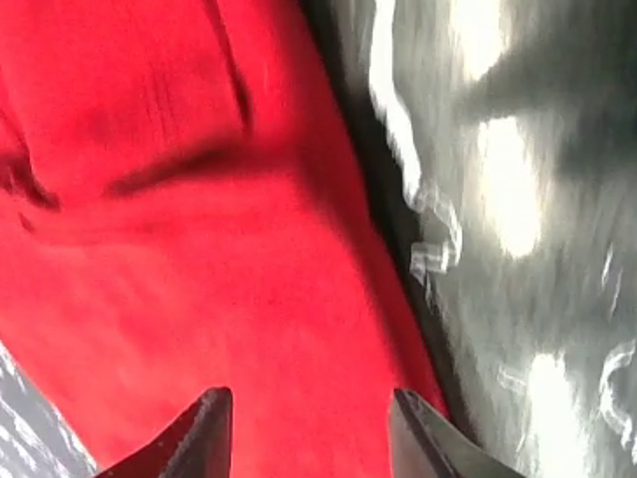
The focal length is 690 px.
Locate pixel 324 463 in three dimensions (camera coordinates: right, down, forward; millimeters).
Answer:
(2, 85, 252)

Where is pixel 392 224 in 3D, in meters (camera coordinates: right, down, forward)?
(0.020, -0.003, 0.190)

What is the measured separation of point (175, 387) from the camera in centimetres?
27.6

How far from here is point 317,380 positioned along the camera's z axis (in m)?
0.22

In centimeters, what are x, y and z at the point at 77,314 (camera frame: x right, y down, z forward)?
(-10.0, 3.1, 28.2)

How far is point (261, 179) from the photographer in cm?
17.5

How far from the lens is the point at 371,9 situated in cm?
15.8

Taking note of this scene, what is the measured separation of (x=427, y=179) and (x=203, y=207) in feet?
0.20

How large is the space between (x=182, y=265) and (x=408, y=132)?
8.7 centimetres

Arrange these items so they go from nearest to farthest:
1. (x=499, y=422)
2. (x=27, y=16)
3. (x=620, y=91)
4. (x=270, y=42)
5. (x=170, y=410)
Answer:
(x=620, y=91) < (x=270, y=42) < (x=27, y=16) < (x=499, y=422) < (x=170, y=410)

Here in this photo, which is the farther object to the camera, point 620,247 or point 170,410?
point 170,410

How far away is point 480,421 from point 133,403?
167 mm

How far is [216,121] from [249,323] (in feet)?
0.23

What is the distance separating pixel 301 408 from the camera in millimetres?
238

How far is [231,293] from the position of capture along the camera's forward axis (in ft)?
0.71

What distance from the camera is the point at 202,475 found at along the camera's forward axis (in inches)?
4.15

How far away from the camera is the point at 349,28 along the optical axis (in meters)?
0.16

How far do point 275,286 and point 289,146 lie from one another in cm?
4.9

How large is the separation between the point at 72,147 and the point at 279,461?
142 mm

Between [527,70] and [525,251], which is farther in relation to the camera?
[525,251]

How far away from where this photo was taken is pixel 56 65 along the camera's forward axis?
0.623 feet

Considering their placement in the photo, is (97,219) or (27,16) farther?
(97,219)

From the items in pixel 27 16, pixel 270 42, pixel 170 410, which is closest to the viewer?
pixel 270 42
